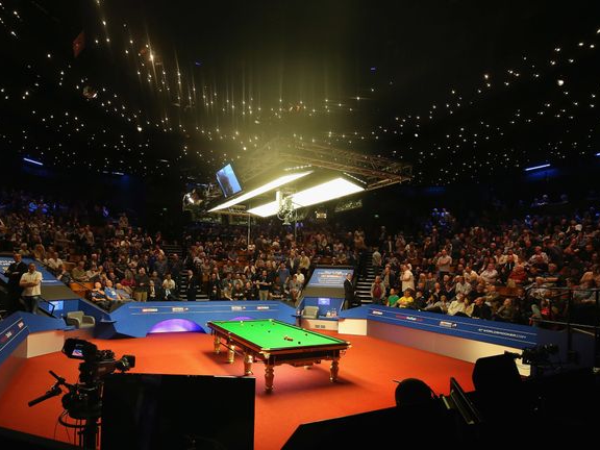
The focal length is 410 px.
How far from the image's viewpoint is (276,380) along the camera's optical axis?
7.26m

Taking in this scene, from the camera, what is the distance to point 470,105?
40.5ft

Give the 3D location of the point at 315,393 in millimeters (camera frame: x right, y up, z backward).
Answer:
(238, -2750, -6673)

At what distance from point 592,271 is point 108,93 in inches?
503

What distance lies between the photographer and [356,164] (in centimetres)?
1440

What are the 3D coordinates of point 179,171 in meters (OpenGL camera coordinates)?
(-6.05, 2.69, -20.13)

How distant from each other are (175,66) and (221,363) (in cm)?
674

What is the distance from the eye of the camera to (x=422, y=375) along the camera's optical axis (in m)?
8.06

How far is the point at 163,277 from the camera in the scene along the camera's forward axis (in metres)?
14.6

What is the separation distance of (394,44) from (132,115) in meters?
8.27

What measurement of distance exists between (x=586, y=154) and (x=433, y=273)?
8.55 m

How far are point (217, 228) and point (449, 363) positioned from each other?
51.2 ft

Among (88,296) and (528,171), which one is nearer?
(88,296)

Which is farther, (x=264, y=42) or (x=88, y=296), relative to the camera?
(x=88, y=296)

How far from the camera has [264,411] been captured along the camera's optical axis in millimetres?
5711

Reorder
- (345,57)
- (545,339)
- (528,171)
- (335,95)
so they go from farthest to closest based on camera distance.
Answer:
1. (528,171)
2. (335,95)
3. (345,57)
4. (545,339)

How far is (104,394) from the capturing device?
6.85ft

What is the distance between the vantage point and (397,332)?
36.7ft

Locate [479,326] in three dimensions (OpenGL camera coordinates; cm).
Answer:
(394, -224, -920)

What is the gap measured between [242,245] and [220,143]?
5578 millimetres

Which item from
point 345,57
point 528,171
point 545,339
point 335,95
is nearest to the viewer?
point 545,339

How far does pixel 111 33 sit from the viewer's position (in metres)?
8.14

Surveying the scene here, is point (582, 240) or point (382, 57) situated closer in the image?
point (382, 57)
